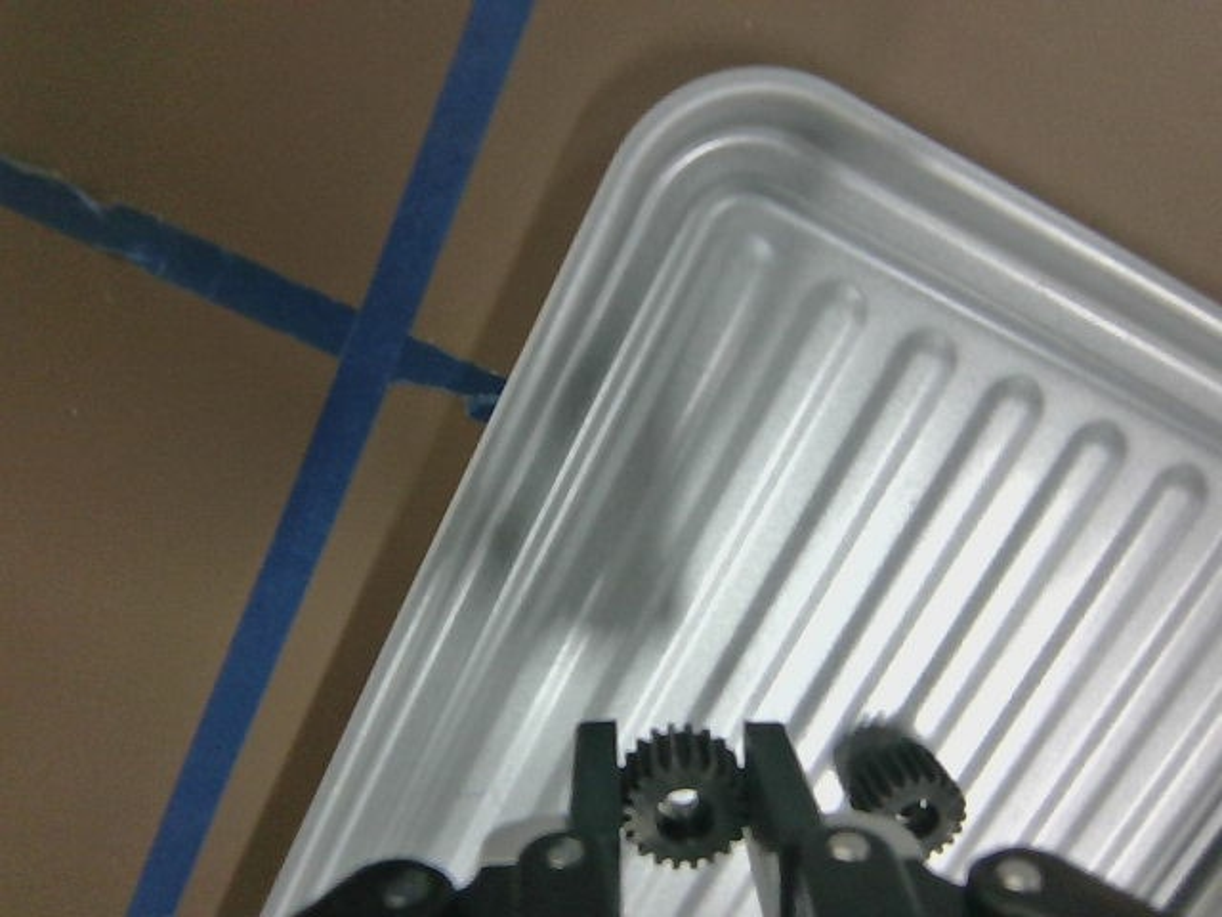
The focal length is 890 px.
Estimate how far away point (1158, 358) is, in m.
0.17
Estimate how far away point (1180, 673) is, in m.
0.19
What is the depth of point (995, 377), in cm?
17.2
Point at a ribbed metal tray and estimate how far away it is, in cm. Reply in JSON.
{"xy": [854, 438], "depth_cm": 17.4}
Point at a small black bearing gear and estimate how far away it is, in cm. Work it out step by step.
Location: (684, 797)
Endpoints: (682, 728), (686, 862)
Apparent span = √((686 − 682)² + (862 − 728)²) = 134 px
Real span ≈ 2.1 cm
Depth = focal length × real span ÷ apparent span = 890 × 2.1 ÷ 134 = 13.9 cm
